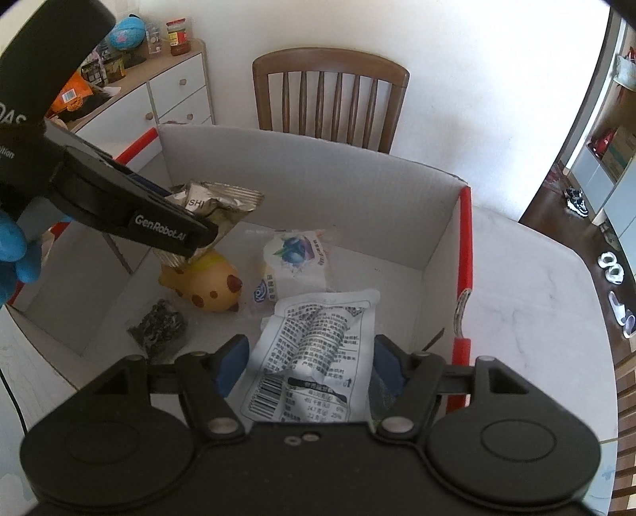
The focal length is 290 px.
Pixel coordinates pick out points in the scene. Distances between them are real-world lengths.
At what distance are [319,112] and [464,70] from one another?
1.581 ft

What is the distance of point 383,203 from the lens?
22.3 cm

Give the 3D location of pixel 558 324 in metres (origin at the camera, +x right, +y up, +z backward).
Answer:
(0.273, -0.059, -0.237)

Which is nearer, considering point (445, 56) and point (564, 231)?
point (445, 56)

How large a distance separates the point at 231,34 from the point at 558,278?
3.482 ft

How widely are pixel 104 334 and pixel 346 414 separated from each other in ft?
0.747

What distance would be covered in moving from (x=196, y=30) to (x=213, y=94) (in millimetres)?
272

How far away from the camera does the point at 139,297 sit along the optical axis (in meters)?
0.242

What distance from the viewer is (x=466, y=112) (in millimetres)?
748

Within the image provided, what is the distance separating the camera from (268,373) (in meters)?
0.128

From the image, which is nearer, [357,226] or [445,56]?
[357,226]

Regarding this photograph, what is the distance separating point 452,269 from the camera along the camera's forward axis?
0.167m

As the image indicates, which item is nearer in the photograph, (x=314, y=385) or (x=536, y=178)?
(x=314, y=385)

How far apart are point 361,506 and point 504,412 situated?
42 mm

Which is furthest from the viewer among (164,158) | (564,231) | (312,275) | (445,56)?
(564,231)

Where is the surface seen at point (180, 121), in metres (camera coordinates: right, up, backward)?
(-0.423, 0.484, -0.800)

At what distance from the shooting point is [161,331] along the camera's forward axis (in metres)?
0.199

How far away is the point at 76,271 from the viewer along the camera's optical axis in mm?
183

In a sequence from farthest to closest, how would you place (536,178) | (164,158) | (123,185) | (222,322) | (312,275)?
(536,178), (164,158), (222,322), (312,275), (123,185)

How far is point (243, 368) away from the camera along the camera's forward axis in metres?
0.119

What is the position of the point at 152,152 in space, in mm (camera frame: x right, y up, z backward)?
(-147, 111, -231)

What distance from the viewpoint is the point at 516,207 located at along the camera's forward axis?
95.5cm

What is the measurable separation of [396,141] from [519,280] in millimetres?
795
